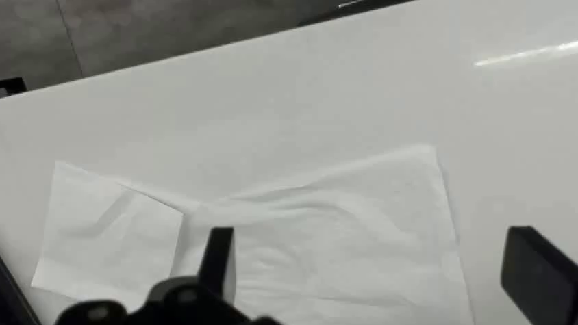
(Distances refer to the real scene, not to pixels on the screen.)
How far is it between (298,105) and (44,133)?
21.4 cm

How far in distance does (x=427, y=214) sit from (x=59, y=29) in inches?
48.55

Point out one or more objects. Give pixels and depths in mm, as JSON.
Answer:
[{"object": "napkin", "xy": [110, 235], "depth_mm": 438}]

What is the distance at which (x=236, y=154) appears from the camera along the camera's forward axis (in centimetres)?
40.8

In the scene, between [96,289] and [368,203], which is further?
[96,289]

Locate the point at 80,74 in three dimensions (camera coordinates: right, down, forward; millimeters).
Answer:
(-565, -237, 1358)

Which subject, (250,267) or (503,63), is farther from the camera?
(250,267)

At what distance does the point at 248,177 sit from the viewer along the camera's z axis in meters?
0.41

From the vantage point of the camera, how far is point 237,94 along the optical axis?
39.6 centimetres

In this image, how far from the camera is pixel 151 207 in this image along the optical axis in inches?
16.80

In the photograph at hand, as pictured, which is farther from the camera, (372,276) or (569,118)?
(372,276)

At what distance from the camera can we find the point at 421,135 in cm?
39.0

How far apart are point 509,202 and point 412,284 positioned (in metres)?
0.10

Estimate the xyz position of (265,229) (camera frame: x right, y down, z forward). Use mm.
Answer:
(-20, 57, 422)

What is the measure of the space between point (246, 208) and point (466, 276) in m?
0.19

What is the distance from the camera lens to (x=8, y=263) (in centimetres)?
45.7

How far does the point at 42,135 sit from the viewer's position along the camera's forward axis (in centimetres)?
41.9

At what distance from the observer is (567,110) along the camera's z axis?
376 millimetres
